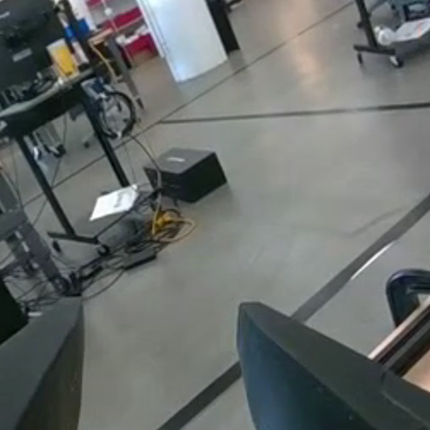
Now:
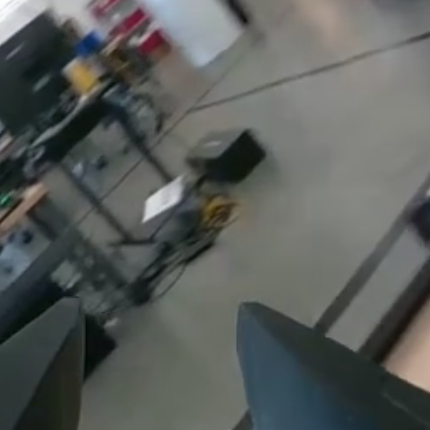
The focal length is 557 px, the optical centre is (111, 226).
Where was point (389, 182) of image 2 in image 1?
[337, 237]
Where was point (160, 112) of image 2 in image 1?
[130, 115]
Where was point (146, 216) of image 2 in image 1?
[94, 215]
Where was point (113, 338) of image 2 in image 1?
hidden
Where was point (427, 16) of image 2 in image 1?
[403, 89]
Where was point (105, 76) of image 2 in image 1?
[85, 66]
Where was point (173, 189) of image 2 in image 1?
[127, 194]
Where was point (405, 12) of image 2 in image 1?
[382, 80]
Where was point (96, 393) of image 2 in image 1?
hidden
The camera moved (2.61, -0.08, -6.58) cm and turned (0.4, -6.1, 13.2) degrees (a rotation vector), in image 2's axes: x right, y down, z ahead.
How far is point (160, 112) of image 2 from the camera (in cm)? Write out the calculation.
Match in image 1: (130, 115)
Lens distortion: small
Without the rotation = (130, 115) rotated by (-0.4, 6.1, -13.2) degrees = (164, 110)
Disparity in x = 164 - 160 = 4 px, too small to triangulate
Depth by eye: about 344.5 cm
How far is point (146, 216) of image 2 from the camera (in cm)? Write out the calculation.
Match in image 1: (94, 215)
Lens distortion: small
Without the rotation = (94, 215) rotated by (-0.4, 6.1, -13.2) degrees = (151, 216)
Disparity in x = 151 - 146 = 5 px, too small to triangulate
Depth by eye: about 351.2 cm
